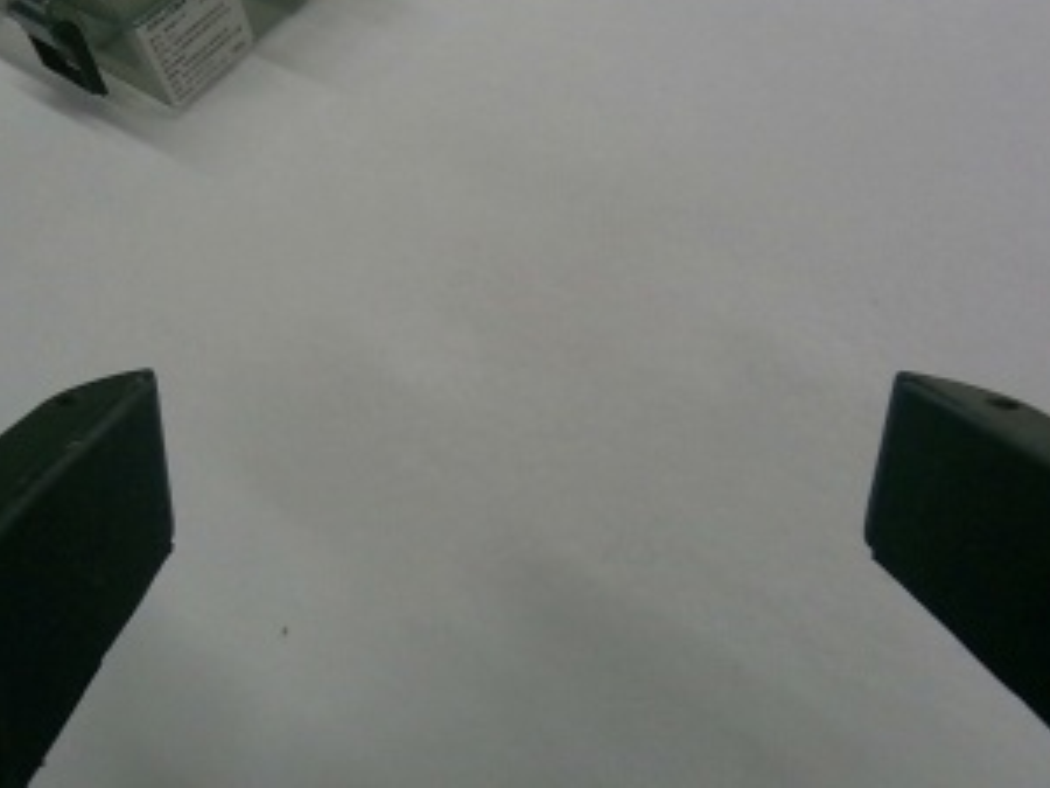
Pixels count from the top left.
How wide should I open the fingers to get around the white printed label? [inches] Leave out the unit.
1.3
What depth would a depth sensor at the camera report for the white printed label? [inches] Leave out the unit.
8.6
